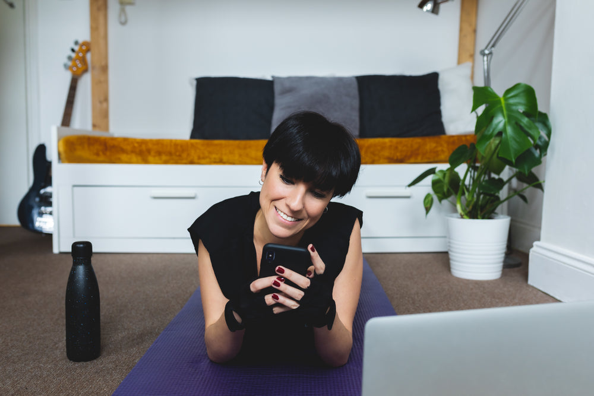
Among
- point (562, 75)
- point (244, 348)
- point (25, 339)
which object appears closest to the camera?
point (244, 348)

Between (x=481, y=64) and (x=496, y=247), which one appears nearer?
(x=496, y=247)

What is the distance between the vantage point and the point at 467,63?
255 cm

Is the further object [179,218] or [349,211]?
[179,218]

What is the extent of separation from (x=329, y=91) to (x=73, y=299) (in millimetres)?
1897

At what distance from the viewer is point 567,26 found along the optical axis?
143 centimetres

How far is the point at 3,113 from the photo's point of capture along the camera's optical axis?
9.27ft

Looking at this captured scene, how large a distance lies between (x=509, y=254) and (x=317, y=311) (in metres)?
1.72

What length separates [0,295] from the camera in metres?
1.45

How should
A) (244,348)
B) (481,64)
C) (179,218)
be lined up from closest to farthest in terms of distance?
(244,348) → (179,218) → (481,64)

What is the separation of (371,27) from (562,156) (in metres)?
1.71

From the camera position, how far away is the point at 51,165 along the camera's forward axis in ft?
7.82

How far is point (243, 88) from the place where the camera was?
2.51m

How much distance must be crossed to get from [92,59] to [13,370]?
233 centimetres

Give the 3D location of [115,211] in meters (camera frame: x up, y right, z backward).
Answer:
(-0.07, -0.92, -2.07)

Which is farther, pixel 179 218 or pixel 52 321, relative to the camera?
pixel 179 218

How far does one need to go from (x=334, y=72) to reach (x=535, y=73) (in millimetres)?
1223

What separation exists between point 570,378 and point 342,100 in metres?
2.20

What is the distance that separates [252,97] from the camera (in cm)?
250

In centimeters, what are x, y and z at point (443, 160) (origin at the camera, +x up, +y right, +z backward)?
(19, 74, -207)

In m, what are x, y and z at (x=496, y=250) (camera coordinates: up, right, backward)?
(-0.21, 0.82, -1.67)

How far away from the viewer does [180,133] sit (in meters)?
2.85

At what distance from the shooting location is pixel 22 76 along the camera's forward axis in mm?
2818
